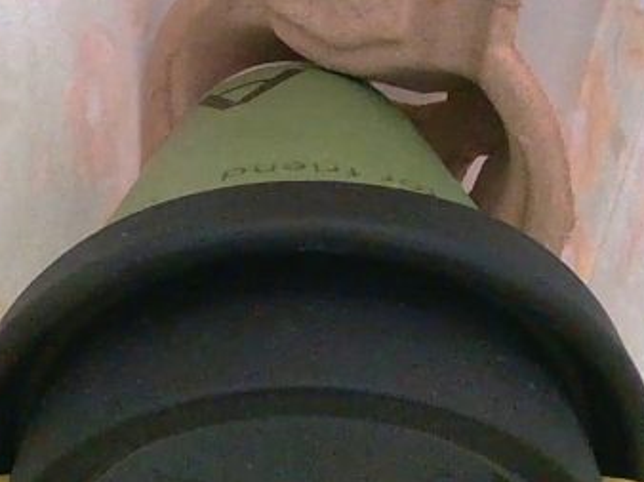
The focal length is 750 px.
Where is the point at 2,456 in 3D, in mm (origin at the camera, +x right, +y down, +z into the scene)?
(-38, 26, 87)

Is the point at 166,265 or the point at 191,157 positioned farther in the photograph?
the point at 191,157

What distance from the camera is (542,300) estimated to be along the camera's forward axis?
77 millimetres

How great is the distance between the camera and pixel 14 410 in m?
0.08

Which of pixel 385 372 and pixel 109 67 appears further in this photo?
pixel 109 67

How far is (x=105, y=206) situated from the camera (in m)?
0.23

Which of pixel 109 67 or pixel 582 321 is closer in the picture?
pixel 582 321

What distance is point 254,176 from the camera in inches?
3.51

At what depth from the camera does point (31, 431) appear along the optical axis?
7.4cm

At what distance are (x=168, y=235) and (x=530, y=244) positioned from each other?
0.129 feet

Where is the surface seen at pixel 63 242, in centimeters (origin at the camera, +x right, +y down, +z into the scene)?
(-7.9, 0.1, 22.8)

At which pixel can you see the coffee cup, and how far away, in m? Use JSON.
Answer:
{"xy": [305, 149], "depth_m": 0.099}

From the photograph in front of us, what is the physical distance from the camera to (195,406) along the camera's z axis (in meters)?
0.06

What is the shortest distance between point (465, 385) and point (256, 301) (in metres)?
0.02

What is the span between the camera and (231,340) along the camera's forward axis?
6.8 cm

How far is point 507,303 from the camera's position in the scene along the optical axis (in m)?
0.08

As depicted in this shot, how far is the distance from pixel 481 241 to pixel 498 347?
0.035 feet
